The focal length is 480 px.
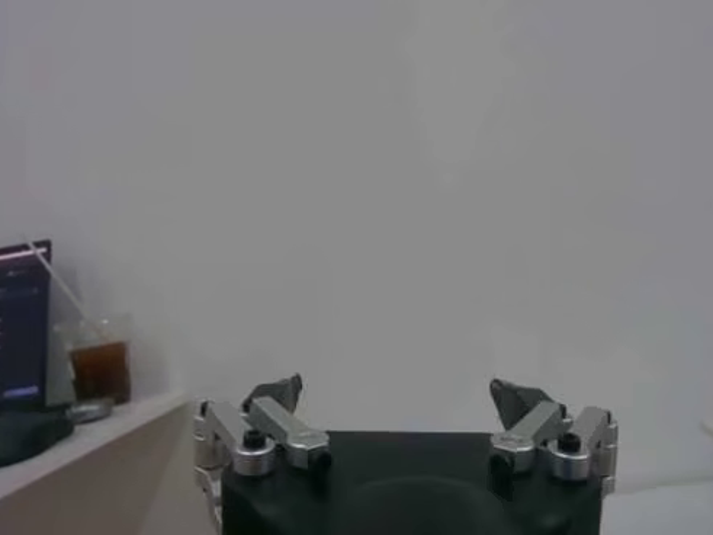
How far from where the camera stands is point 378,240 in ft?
2.22

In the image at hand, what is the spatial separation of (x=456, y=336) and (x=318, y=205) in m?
0.27

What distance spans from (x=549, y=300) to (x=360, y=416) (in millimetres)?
307

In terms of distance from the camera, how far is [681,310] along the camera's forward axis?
604 millimetres

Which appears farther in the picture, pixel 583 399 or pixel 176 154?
pixel 176 154

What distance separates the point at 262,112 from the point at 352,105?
0.442 ft

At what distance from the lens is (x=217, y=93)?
2.386ft

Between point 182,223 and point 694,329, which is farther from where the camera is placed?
point 182,223

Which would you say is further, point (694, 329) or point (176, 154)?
point (176, 154)

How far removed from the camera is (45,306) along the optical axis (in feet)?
2.39

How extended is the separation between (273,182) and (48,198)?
0.38 meters

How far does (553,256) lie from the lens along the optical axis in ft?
2.08

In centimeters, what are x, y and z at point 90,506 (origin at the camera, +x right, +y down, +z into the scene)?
(-41.3, 37.2, 75.3)

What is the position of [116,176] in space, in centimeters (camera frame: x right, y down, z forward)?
(-36.9, -14.0, 75.6)

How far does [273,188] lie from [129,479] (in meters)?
0.50

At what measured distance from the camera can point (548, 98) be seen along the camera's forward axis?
64.1cm

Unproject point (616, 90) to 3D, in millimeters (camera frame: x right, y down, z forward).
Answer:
(348, -236, 626)

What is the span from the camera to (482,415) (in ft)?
2.12

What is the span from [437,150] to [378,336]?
27.2 centimetres

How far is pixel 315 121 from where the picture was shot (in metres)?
0.70

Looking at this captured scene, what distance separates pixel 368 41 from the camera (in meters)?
0.69
